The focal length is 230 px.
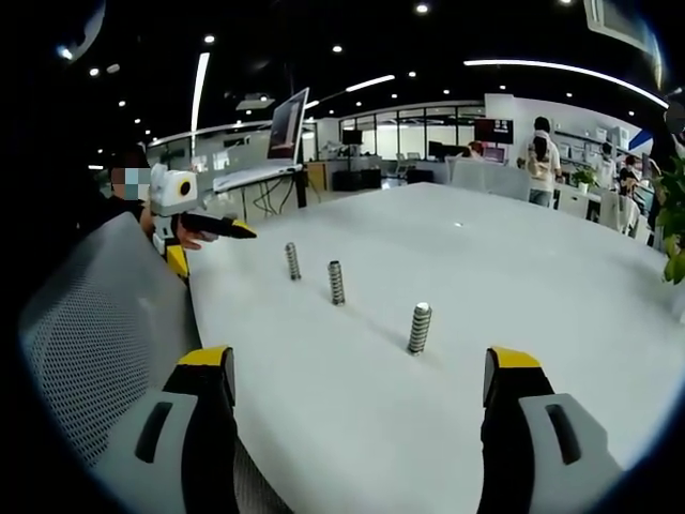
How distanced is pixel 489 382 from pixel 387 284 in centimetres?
24.8

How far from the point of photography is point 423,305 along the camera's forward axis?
182 millimetres

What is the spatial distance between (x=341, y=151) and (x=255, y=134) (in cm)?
219.7

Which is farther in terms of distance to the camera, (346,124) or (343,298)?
(346,124)

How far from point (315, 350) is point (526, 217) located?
791mm

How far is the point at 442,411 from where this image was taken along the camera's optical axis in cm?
13.9

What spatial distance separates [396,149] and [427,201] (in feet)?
16.873

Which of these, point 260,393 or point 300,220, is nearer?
point 260,393

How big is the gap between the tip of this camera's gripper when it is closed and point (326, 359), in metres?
0.092

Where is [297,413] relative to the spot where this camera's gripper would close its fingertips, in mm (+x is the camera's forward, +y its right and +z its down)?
(22, -48, 68)

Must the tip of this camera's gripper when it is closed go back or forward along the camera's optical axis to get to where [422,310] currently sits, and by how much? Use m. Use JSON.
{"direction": "forward", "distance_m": 0.054}

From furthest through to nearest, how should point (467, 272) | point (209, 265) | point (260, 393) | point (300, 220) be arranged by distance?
point (300, 220) > point (209, 265) > point (467, 272) > point (260, 393)

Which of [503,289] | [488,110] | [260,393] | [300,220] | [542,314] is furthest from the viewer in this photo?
[488,110]

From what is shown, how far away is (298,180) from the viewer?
0.798 m

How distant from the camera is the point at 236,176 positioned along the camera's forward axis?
0.675 meters

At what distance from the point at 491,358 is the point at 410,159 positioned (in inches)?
210.01

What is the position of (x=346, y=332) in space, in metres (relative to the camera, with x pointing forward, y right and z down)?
(0.237, -0.005, 0.086)

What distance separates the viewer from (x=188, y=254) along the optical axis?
0.466 m

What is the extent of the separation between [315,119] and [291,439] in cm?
613.1

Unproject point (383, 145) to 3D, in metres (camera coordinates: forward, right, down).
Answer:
(5.328, 0.839, -2.779)

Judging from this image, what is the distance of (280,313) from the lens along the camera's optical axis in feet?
0.888

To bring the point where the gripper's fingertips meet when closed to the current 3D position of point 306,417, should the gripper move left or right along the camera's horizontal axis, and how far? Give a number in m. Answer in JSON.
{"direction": "left", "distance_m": 0.039}

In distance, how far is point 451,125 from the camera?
431.6cm

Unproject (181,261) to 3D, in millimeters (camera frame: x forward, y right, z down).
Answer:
(232, -217, 11)

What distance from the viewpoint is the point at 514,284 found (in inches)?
11.27

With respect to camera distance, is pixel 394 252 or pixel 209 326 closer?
pixel 209 326

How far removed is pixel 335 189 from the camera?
470.3cm
